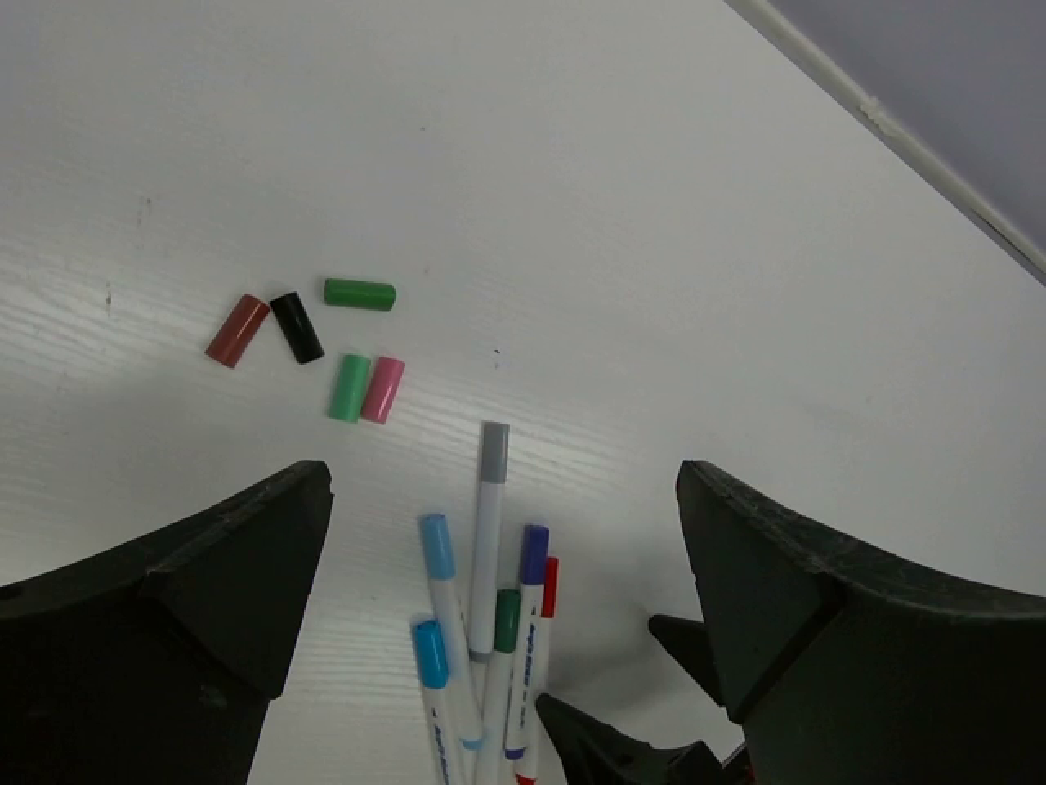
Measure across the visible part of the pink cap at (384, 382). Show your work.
True size ≈ 2.9 cm
Opposite edges: (372, 419), (392, 359)
Apparent size = √((392 − 372)² + (419 − 359)²) = 63 px
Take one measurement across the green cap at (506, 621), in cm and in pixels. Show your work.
True size ≈ 3.2 cm
Opposite edges: (504, 652), (510, 590)
Apparent size = √((510 − 504)² + (652 − 590)²) = 62 px
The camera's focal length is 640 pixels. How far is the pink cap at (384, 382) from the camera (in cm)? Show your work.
Depth = focal length × true size / apparent size = 640 × 2.9 / 63 = 29.5 cm
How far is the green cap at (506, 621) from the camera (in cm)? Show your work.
Depth = focal length × true size / apparent size = 640 × 3.2 / 62 = 33.0 cm
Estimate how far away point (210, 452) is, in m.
0.264
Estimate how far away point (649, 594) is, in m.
0.385
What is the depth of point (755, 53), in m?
0.416
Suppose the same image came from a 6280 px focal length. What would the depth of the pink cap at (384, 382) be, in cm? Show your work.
Depth = focal length × true size / apparent size = 6280 × 2.9 / 63 = 289.1 cm
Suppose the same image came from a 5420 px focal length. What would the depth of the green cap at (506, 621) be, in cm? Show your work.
Depth = focal length × true size / apparent size = 5420 × 3.2 / 62 = 279.7 cm
